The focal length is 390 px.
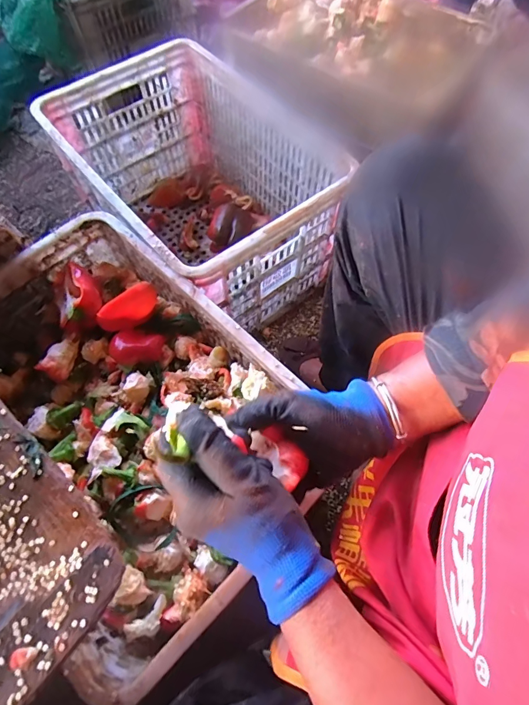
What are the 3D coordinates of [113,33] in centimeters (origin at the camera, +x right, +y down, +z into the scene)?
(-37.9, -80.4, 97.8)

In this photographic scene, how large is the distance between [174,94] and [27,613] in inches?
37.55

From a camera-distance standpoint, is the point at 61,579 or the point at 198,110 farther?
the point at 198,110

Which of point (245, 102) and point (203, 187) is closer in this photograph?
point (245, 102)

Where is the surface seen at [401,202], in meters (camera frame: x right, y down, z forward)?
(0.134, -0.146, 0.380)

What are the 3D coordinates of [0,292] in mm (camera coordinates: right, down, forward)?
(-382, -87, 563)

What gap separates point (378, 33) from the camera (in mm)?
818

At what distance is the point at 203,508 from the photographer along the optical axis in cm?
26.9

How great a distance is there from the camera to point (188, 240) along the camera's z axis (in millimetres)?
885

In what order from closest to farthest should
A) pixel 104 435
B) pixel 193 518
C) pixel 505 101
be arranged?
pixel 193 518 → pixel 104 435 → pixel 505 101

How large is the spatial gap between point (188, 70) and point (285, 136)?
31.1cm

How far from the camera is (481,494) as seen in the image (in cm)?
21.8

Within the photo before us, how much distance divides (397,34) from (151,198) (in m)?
0.648

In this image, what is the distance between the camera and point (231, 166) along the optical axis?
941 millimetres

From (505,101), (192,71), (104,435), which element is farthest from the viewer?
(505,101)

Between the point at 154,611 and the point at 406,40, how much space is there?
1.119 meters

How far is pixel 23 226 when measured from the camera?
954mm

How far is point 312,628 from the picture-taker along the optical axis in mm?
246

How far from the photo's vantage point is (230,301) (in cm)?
65.0

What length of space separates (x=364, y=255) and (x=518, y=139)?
0.825 meters

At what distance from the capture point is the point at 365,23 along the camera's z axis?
834 mm

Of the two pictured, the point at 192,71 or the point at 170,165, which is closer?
the point at 192,71

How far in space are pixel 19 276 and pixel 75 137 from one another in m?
0.390
